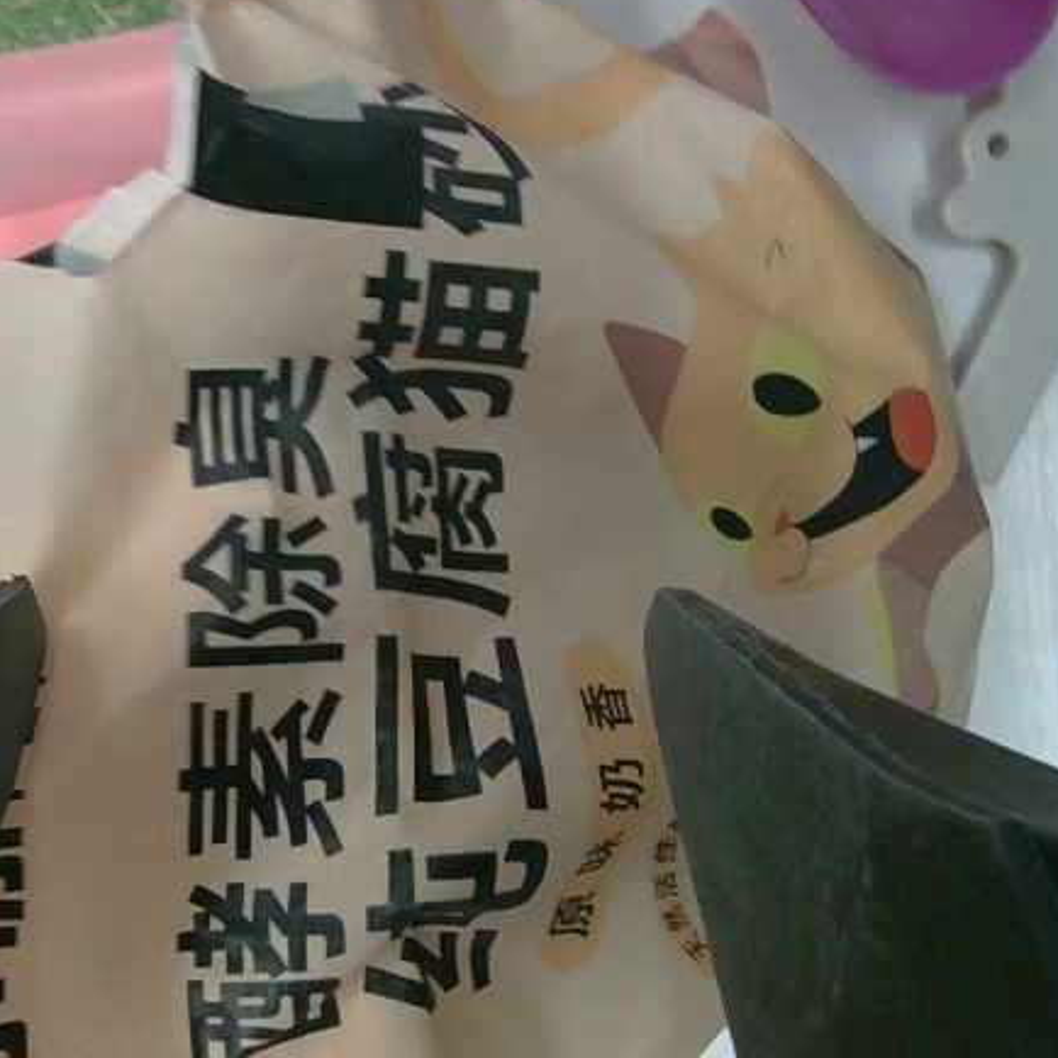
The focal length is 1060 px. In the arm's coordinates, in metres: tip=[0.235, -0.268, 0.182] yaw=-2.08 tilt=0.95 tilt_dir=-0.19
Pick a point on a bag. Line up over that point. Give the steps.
Bag: pixel (469, 364)
Where the gripper would land: (346, 602)
Offset right in the image ≈ 0.012 m
Offset up in the image ≈ 0.034 m
Image right, in the arm's axes = (cos(yaw), sin(yaw)) = (cos(-2.08), sin(-2.08)) = (-0.487, -0.873)
Image up, in the arm's axes = (-sin(yaw), cos(yaw)) = (0.873, -0.487)
Move = offset right × image right + offset up × image up = 0.012 × (-0.487, -0.873) + 0.034 × (0.873, -0.487) = (0.024, -0.027) m
New position = tip + move = (0.235, -0.268) + (0.024, -0.027) = (0.259, -0.295) m
Length of the move = √(0.024² + (-0.027)²) = 0.036 m
Lined up before moving (within 0.02 m)? 0.036 ≥ 0.02, so no
